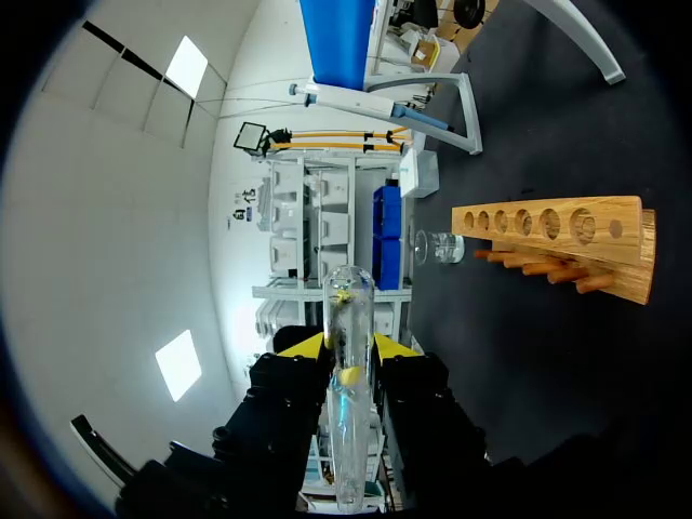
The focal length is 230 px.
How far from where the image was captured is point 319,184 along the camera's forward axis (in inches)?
65.01

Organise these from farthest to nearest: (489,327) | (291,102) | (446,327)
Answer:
(291,102)
(446,327)
(489,327)

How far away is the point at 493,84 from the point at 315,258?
217.7 centimetres

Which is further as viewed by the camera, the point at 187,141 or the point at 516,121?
the point at 187,141

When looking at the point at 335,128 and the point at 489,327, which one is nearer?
the point at 489,327

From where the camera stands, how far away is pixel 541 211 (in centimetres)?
11.7

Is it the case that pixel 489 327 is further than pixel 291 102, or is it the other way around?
pixel 291 102

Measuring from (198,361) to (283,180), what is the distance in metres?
2.167

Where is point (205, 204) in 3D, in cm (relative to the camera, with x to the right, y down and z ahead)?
(-170.0, -56.3, 225.3)

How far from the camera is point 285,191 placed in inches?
71.21

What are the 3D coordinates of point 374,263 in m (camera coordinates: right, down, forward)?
(0.242, 0.106, 2.300)

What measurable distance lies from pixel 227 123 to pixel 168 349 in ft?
8.535

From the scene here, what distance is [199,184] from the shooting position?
2.075m

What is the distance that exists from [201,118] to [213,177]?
0.763m

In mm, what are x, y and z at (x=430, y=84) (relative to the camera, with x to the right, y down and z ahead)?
(929, -1945, 1995)

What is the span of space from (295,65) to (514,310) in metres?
3.232

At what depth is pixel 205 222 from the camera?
7.496 feet

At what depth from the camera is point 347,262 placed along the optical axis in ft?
6.073

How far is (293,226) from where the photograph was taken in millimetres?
1857

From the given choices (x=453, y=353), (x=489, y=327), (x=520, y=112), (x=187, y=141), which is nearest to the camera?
(x=520, y=112)

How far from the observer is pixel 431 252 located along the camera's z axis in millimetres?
393

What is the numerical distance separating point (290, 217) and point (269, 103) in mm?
1593

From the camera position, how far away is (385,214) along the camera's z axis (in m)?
1.740
